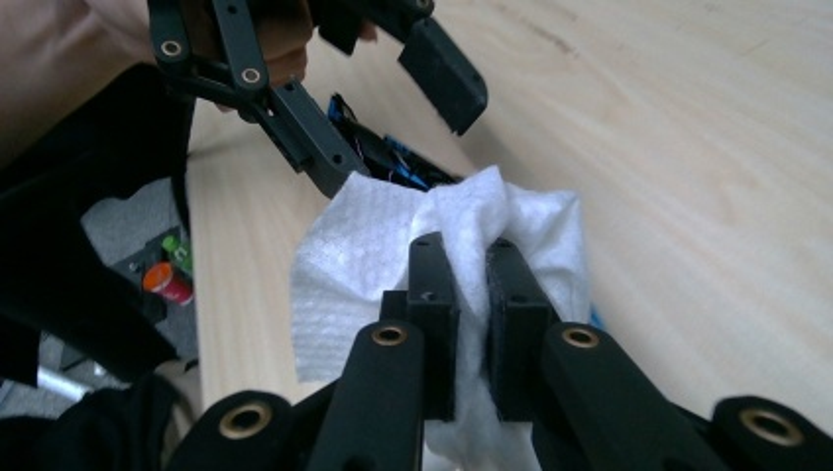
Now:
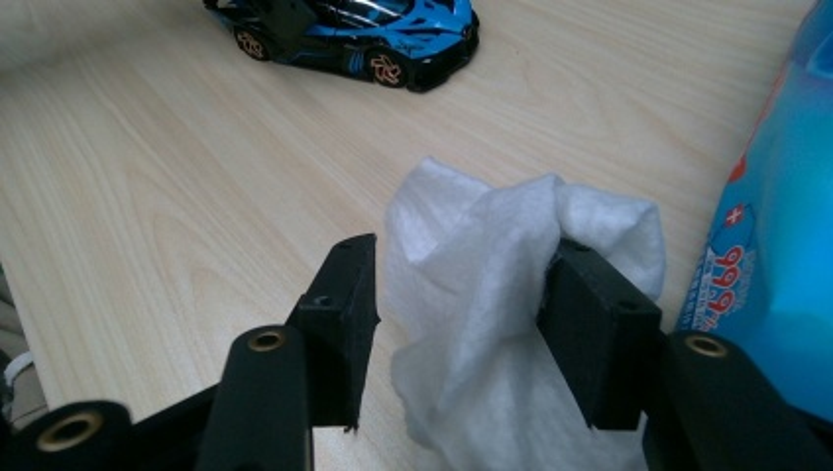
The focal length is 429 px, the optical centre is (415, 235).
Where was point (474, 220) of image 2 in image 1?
moved
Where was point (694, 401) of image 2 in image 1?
on the gripper
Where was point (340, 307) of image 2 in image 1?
on the gripper
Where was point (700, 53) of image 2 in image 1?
out of view
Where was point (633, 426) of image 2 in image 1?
on the gripper
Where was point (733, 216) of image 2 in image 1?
out of view
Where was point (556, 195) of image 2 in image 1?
moved
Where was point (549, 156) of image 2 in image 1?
out of view
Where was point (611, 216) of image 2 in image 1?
moved
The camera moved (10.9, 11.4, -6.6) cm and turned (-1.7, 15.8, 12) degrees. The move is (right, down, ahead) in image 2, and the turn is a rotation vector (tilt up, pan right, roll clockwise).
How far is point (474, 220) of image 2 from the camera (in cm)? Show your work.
Match in image 1: it moved, so can't triangulate
Depth ≈ 9.9 cm
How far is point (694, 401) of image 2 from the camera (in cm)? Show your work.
Match in image 1: it moves with the camera, so can't triangulate
Depth ≈ 5.5 cm
